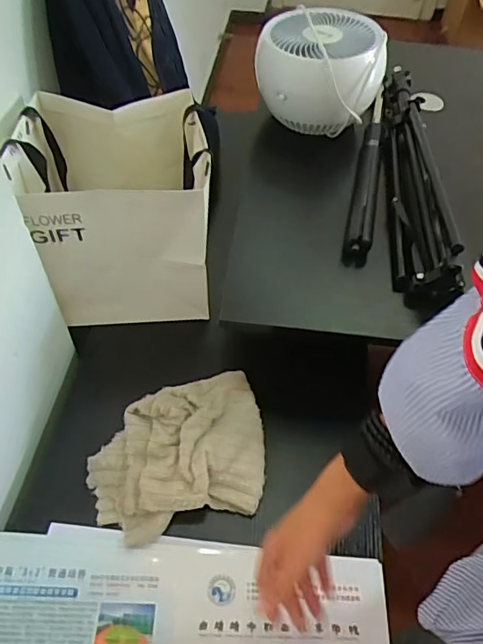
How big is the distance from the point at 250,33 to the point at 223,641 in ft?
8.903

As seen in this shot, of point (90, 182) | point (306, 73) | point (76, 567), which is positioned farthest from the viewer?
point (90, 182)

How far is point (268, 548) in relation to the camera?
0.444 metres

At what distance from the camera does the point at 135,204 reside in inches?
22.96

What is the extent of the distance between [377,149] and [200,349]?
0.395 meters

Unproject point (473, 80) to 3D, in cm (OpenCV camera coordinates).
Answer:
(41.2, -42.8, 89.6)

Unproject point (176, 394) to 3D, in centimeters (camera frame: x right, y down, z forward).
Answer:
(-7.9, 8.9, 63.6)

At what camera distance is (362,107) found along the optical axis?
76.5 centimetres

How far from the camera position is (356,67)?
0.716m

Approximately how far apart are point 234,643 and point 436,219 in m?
0.524

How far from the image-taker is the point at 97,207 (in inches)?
23.02

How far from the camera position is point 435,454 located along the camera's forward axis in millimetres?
363

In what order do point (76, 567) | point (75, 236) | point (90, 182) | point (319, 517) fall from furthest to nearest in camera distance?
point (90, 182)
point (75, 236)
point (76, 567)
point (319, 517)

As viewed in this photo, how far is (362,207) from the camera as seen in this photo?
2.203ft

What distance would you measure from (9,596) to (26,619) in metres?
0.028

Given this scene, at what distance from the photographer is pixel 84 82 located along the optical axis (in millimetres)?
765

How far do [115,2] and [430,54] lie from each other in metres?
0.561

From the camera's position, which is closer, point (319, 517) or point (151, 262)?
point (319, 517)

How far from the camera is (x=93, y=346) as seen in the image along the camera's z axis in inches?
29.78

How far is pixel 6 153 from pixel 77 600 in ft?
1.650

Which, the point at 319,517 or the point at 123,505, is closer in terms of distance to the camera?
the point at 319,517

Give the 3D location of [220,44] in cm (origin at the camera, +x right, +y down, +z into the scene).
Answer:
(-10.2, -135.6, 247.1)
